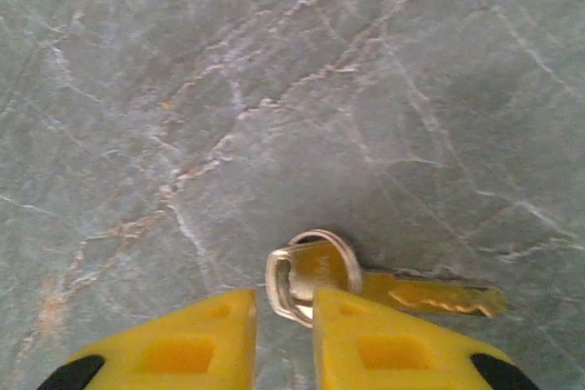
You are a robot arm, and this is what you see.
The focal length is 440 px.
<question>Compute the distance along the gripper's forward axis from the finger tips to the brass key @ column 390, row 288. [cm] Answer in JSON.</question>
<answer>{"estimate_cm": 0.6}</answer>
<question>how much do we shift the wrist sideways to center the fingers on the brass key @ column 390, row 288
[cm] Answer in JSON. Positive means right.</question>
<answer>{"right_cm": 2.4}</answer>
